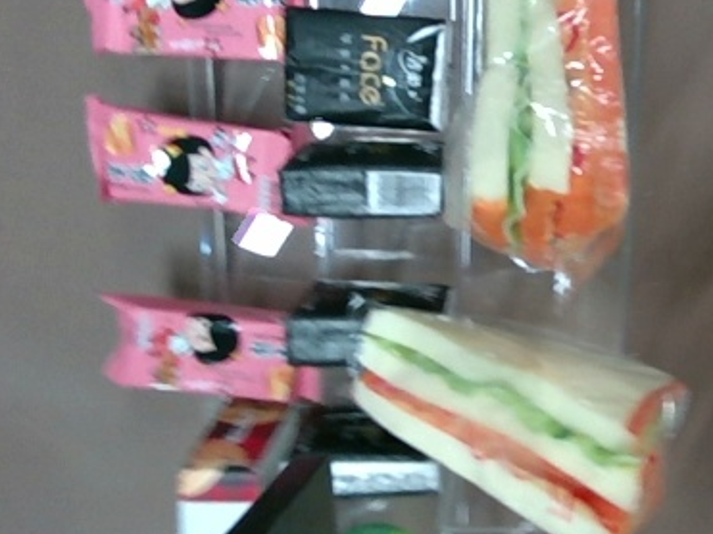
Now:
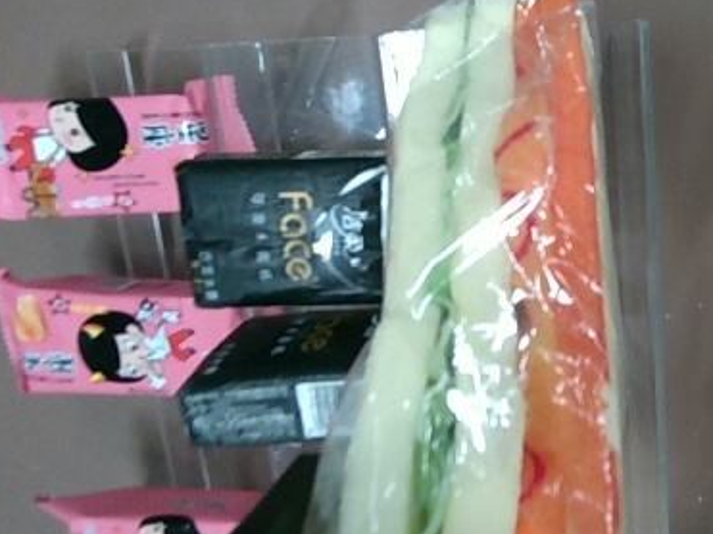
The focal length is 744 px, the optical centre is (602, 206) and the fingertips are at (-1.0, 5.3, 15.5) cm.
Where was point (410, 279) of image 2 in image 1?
[502, 51]
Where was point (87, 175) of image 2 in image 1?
[185, 22]
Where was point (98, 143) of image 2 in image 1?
out of view
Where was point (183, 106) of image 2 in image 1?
out of view
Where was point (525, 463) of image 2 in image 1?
[571, 158]
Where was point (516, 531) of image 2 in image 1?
[569, 179]
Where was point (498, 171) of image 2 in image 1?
out of view
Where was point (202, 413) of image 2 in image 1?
[294, 188]
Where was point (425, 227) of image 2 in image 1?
[511, 25]
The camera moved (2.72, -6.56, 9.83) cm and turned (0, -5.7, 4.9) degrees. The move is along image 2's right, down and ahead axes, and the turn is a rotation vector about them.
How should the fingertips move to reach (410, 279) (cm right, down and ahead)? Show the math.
In image 1: (502, 51)
Lens distortion: small
Without the rotation = (502, 51) rotated by (0, 5.7, -4.9) degrees = (564, 58)
Shift in y = 58 - 279 = -221 px
Pixels from centre = 58 - 206 = -148 px
Depth = (focal length * move down - pixels from centre * move ahead) / shift = (744 * (-6.56) - (-148) * 9.83) / (-221) = (-4880.64 - (-1454.84)) / (-221) = -3425.8 / (-221) = 15.5 cm
Right of the camera = (x - centre x) * depth / focal length = (410 - 602) * 15.5 / 744 = -4.0 cm
Down from the camera = (y - centre y) * depth / focal length = (279 - 206) * 15.5 / 744 = 1.5 cm
Offset = (right, down, depth) - fingertips = (-4.0, 1.5, 15.5) - (-1.0, 5.3, 15.5) = (-3.0, -3.8, 0.0) cm
Between the fingers? no
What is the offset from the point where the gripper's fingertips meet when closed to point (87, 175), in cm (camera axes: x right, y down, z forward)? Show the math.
In image 1: (185, 22)
Lens distortion: small
Without the rotation = (185, 22) rotated by (0, 5.7, -4.9) degrees = (264, 62)
Shift in x = 264 - 87 = 177 px
Pixels from centre = 264 - 602 = -338 px
Depth = (focal length * move right - pixels from centre * move ahead) / shift = (744 * 2.72 - (-338) * 9.83) / 177 = (2023.68 - (-3322.54)) / 177 = 5346.22 / 177 = 30.2 cm
Right of the camera ~ -21.2 cm
Down from the camera ~ -1.3 cm
Offset = (right, down, depth) - fingertips = (-21.2, -1.3, 30.2) - (-1.0, 5.3, 15.5) = (-20.2, -6.6, 14.7) cm
Between the fingers? no
